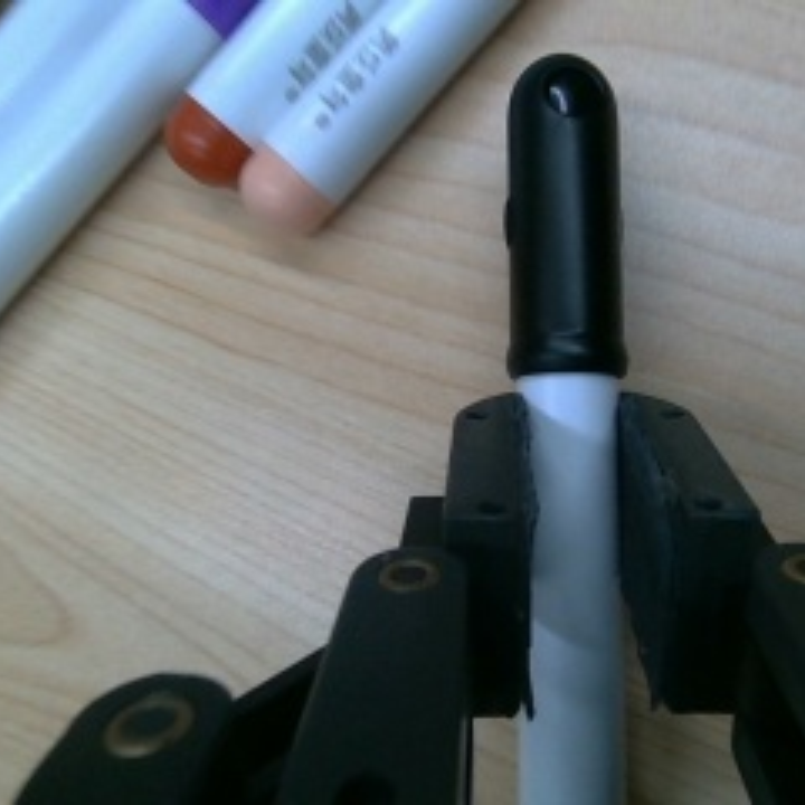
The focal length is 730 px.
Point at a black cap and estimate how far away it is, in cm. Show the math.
Location: (565, 202)
Edges: (559, 55), (567, 370)
Apparent span = sqrt((567 - 559)^2 + (370 - 55)^2) = 315 px
Real span: about 3.8 cm
Depth = focal length * real span / apparent span = 730 * 3.8 / 315 = 8.8 cm
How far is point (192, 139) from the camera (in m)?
0.115
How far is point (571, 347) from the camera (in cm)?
8.7
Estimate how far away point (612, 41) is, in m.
0.123
